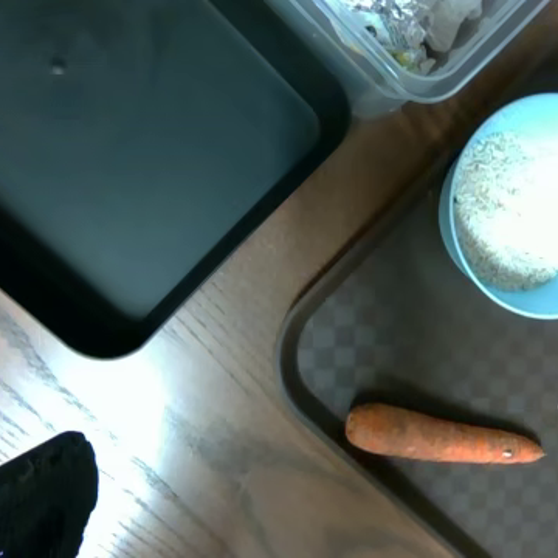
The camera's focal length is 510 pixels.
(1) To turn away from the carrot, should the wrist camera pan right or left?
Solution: left
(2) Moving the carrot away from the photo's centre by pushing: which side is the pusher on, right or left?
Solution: left
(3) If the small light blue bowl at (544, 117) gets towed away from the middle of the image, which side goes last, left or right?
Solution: left
